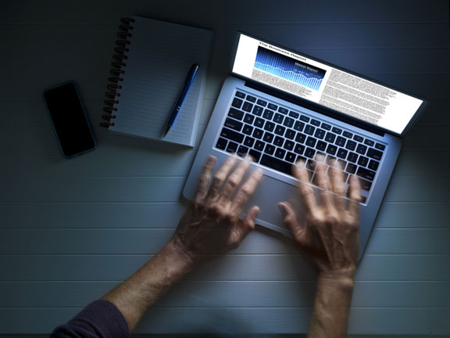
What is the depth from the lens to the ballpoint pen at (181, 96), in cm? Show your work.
Edge pixels: (196, 63), (164, 137)
Physical size across the line of sight ~ 20.0 cm
Size in pixels = sqrt((196 - 164)**2 + (137 - 63)**2) = 81 px
Focal length ~ 320 px
Distance = focal length * physical size / size in pixels = 320 * 20.0 / 81 = 79.0 cm
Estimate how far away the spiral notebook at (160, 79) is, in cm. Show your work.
Edge pixels: (168, 22), (146, 138)
Physical size across the line of sight ~ 29.9 cm
Size in pixels = sqrt((168 - 146)**2 + (138 - 22)**2) = 118 px
Distance = focal length * physical size / size in pixels = 320 * 29.9 / 118 = 81.1 cm
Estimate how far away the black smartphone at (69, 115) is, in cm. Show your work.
Edge pixels: (58, 85), (81, 154)
Physical size across the line of sight ~ 18.6 cm
Size in pixels = sqrt((81 - 58)**2 + (154 - 85)**2) = 73 px
Distance = focal length * physical size / size in pixels = 320 * 18.6 / 73 = 81.5 cm
